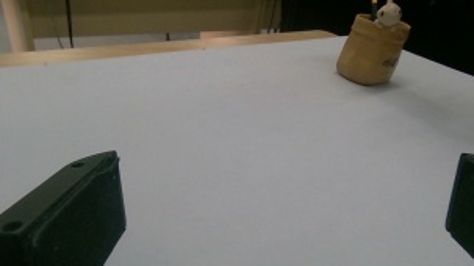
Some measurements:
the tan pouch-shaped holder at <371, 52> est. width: 74 millimeters
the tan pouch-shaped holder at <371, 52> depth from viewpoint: 434 millimeters
